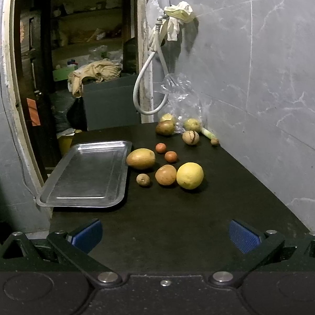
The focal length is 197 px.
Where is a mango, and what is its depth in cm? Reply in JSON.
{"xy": [140, 158], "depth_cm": 46.0}
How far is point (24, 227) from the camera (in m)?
1.136
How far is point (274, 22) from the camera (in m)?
0.271
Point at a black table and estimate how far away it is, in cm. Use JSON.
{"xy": [177, 215], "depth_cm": 36.1}
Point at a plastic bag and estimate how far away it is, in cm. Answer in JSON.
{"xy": [182, 97], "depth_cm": 64.0}
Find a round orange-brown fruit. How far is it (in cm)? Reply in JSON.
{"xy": [165, 175], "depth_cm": 41.6}
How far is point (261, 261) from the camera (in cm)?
6.3
